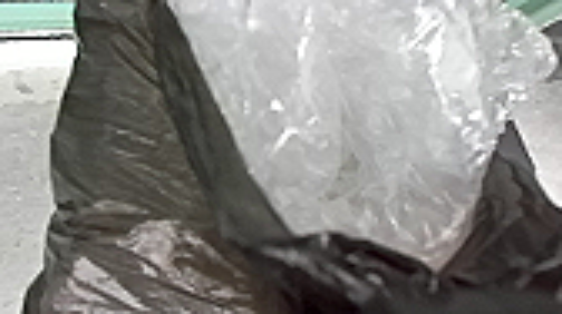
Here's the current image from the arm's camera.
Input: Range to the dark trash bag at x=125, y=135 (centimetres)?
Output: 15.2
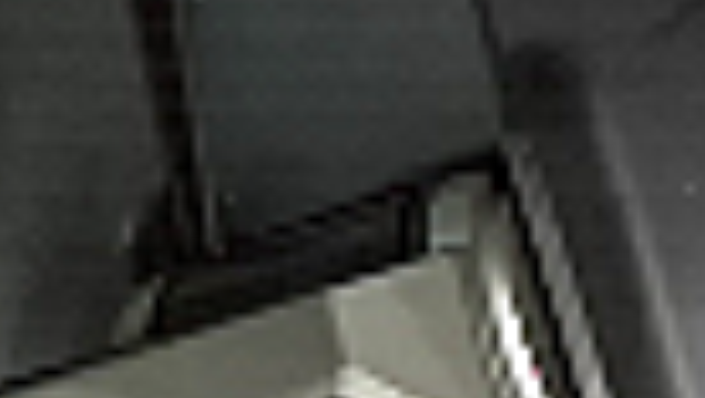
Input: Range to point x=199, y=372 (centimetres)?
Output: 24.1
